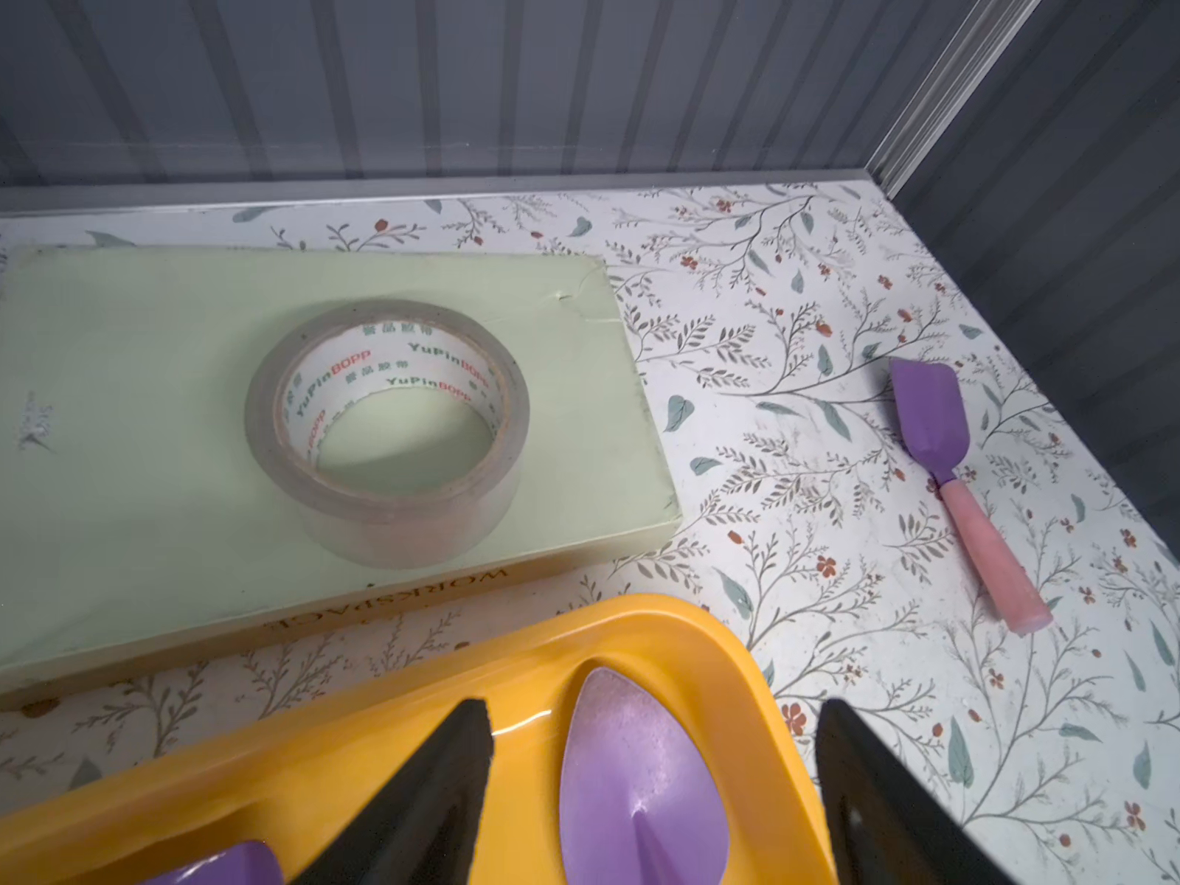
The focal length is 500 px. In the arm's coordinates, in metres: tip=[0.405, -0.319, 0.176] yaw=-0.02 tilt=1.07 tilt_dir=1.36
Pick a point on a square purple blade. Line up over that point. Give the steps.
Square purple blade: at (928, 385)
Where the gripper would land: (536, 755)
Error right in the picture ≈ 0.276 m
Error up in the picture ≈ 0.239 m
Picture right, in the arm's axes = (cos(yaw), sin(yaw)) = (cos(-0.02), sin(-0.02)) = (1.000, -0.020)
Picture up, in the arm's axes = (-sin(yaw), cos(yaw)) = (0.020, 1.000)
Move = error right × picture right + error up × picture up = 0.276 × (1.000, -0.020) + 0.239 × (0.020, 1.000) = (0.281, 0.233) m
New position = tip + move = (0.405, -0.319) + (0.281, 0.233) = (0.686, -0.086) m
Distance to move = √(0.281² + 0.233²) = 0.365 m
Already lined up (within 0.02 m)? 0.365 ≥ 0.02, so no
